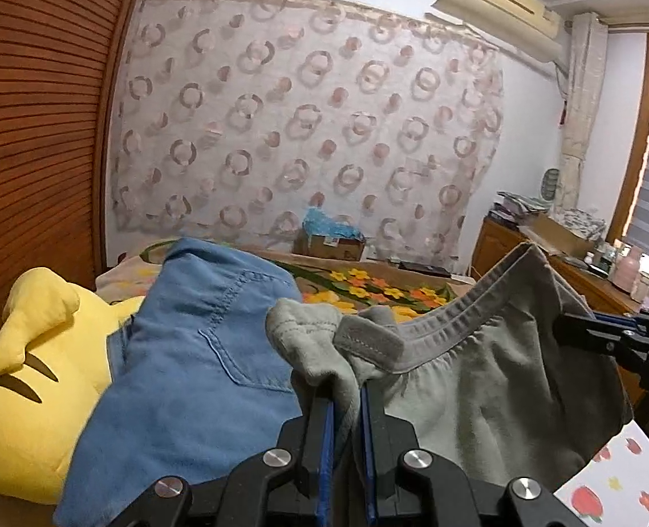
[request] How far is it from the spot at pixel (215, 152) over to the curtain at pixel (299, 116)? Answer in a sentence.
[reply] They're about 0.49 meters apart.
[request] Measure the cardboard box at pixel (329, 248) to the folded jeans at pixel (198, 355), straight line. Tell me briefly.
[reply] Straight line: 1.68 meters.
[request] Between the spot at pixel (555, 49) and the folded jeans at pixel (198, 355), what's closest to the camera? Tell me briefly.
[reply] Looks like the folded jeans at pixel (198, 355).
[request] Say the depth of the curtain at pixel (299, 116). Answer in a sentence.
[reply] The curtain at pixel (299, 116) sits about 1.80 meters away.
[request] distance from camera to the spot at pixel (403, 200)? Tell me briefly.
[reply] 2.04 meters or so.
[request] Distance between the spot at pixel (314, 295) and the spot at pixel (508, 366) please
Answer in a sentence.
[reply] It comes to 0.99 meters.
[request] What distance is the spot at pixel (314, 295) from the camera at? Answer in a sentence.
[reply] The spot at pixel (314, 295) sits about 1.13 meters away.
